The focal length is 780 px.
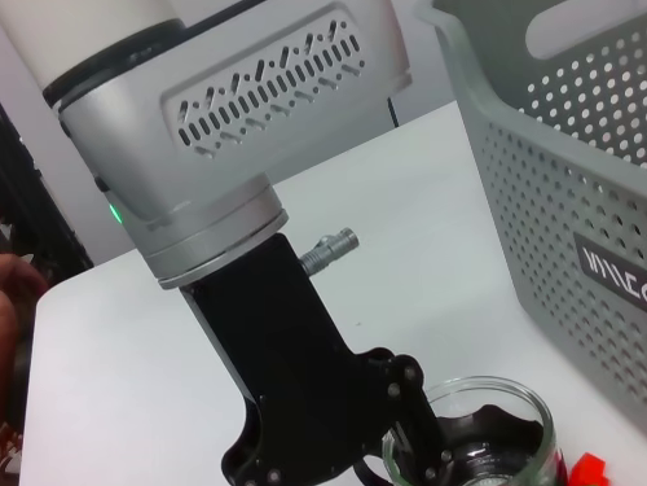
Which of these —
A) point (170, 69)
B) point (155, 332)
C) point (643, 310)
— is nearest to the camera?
point (170, 69)

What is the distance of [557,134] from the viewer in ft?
1.033

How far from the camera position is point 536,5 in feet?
1.466

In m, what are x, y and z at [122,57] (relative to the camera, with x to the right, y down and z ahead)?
(-0.066, -0.061, 0.259)

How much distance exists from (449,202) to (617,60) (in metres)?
0.189

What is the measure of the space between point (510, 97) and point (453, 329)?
144mm

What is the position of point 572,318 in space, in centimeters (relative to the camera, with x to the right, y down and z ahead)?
(12.1, 3.6, 38.3)

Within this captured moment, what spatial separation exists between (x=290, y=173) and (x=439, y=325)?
0.439 m

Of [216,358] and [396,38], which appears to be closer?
[396,38]

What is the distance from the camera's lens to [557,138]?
0.313 meters

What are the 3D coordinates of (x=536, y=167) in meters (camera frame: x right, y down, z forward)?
(0.091, -0.032, 0.340)

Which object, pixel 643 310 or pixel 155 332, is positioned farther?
pixel 155 332

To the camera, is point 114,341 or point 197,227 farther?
point 114,341

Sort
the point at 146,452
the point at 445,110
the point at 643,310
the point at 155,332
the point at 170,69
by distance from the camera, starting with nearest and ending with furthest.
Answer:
the point at 170,69, the point at 643,310, the point at 146,452, the point at 155,332, the point at 445,110

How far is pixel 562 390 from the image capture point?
1.354 feet

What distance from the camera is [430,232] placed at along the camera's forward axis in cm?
60.1

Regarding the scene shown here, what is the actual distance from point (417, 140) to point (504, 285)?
28.2 cm

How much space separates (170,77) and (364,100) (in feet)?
0.212

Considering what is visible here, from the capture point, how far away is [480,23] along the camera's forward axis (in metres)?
0.437

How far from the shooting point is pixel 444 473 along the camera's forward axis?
33.5 cm

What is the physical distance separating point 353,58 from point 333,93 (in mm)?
13

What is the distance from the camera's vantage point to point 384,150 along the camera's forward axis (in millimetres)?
765

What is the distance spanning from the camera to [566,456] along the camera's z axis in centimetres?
37.6
